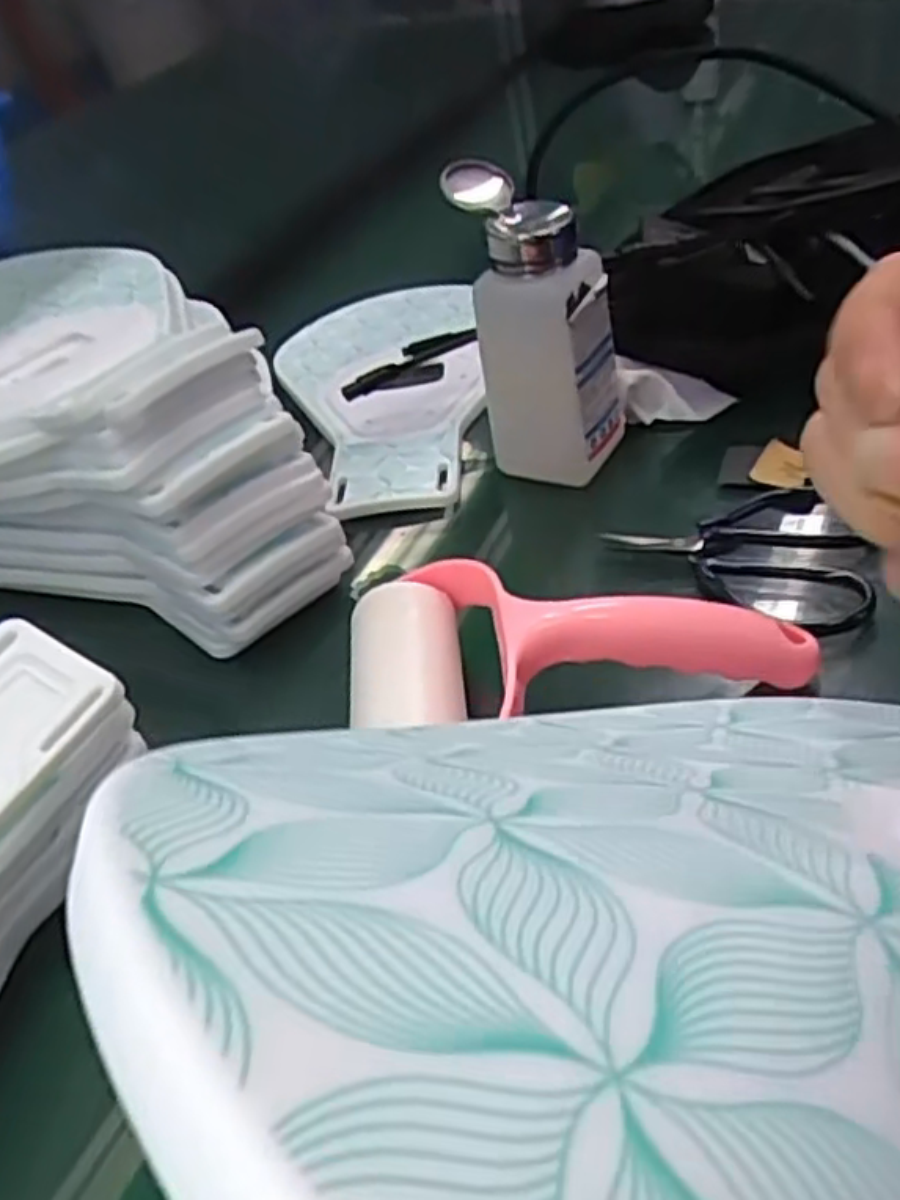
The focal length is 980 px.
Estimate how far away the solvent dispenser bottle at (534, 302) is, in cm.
47.6
